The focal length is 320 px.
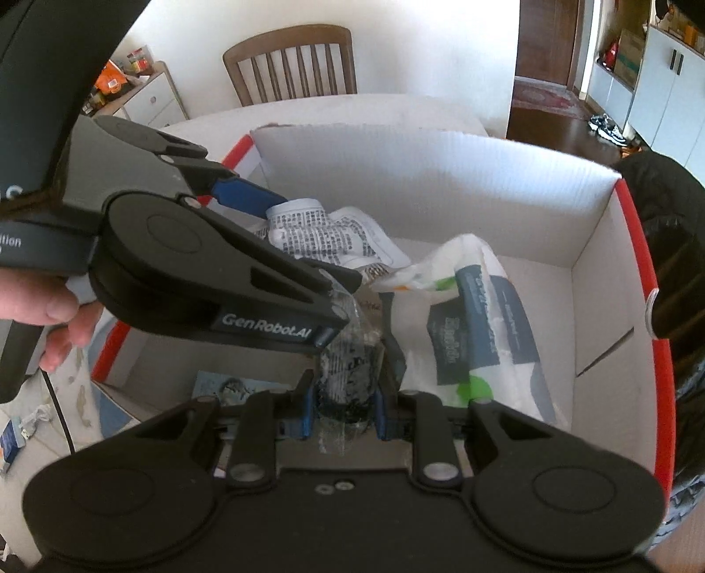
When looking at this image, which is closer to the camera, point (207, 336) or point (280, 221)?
point (207, 336)

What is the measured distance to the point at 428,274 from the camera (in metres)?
0.165

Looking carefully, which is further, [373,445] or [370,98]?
[370,98]

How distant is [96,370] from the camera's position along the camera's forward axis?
0.131 m

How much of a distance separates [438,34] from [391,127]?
977 mm

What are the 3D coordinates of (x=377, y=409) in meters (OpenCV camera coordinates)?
(0.012, 0.038, 0.111)

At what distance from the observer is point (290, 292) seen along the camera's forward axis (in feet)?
0.335

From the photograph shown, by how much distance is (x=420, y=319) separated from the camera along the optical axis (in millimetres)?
159

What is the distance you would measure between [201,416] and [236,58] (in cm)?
119.3

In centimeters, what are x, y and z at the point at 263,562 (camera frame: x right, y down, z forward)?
(-1.1, 3.7, 3.4)

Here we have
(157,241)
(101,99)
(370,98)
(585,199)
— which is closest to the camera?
(157,241)

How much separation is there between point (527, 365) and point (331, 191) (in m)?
0.195

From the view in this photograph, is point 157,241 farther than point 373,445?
No

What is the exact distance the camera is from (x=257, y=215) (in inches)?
7.69

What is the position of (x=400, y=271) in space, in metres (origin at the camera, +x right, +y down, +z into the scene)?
(0.031, -0.017, 0.181)

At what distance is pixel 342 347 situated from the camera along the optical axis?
0.122 metres

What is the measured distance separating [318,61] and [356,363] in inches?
44.57

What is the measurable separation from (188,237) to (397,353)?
11.8 centimetres

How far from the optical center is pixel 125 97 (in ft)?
2.567

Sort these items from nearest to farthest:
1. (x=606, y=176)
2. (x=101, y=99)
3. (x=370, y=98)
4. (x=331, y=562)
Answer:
1. (x=331, y=562)
2. (x=606, y=176)
3. (x=370, y=98)
4. (x=101, y=99)

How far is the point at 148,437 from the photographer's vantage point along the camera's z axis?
66mm

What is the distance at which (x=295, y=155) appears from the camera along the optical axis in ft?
0.758

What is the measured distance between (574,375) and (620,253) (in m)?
0.096
